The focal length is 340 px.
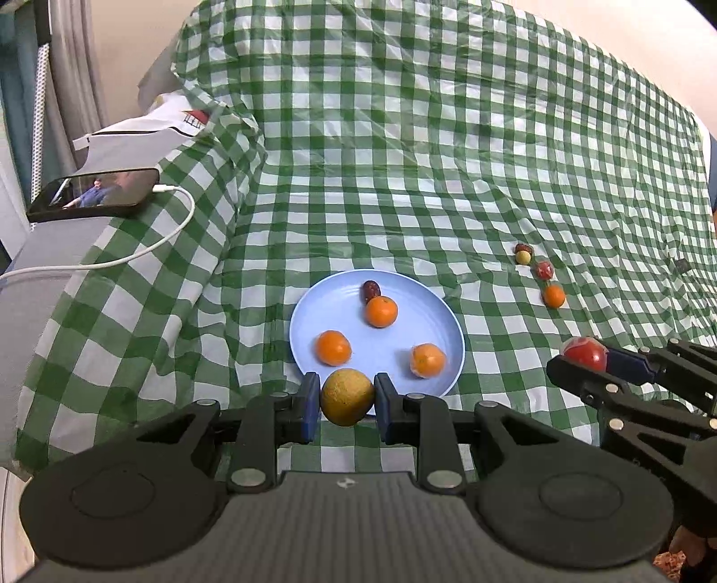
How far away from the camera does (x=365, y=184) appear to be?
61.5 cm

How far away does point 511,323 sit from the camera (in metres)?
0.423

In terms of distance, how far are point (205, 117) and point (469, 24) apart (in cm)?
56.9

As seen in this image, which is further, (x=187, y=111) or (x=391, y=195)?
(x=391, y=195)

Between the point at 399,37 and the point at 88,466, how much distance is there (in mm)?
743

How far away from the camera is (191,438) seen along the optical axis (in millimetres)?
70

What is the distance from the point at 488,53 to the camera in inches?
20.80

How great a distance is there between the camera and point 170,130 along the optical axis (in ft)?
1.284

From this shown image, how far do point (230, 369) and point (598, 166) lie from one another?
0.924 m

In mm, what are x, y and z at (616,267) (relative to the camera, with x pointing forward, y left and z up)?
(529, -563, 65)

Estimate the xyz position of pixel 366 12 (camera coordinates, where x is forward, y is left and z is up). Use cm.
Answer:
(47.6, -3.6, 56.4)

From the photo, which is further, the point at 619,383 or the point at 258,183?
the point at 258,183

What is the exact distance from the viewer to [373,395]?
12.6 cm

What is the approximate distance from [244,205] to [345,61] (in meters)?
0.351

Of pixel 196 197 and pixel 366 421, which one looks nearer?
pixel 366 421

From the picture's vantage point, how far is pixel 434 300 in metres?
0.415

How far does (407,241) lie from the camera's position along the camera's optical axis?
520mm

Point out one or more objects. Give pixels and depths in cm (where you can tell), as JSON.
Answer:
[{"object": "green-and-white checked cloth", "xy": [426, 157], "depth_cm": 63.1}, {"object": "dark red date", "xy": [370, 290], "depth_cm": 41.7}, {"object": "light blue plate", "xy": [417, 319], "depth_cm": 41.2}, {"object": "yellow-brown round fruit", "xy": [347, 396], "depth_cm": 12.3}, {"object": "phone", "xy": [97, 193], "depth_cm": 26.5}, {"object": "white cable", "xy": [135, 256]}]
